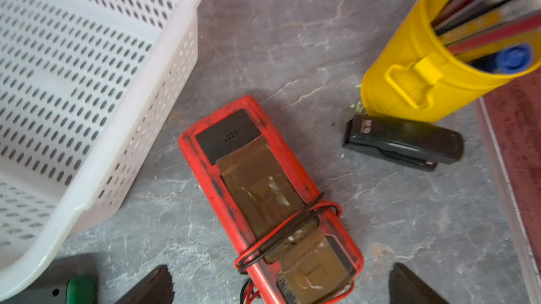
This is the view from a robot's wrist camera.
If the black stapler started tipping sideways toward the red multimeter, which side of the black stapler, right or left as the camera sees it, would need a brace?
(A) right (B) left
B
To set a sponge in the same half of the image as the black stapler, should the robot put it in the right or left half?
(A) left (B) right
B
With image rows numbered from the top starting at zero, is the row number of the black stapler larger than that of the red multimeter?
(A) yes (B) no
B
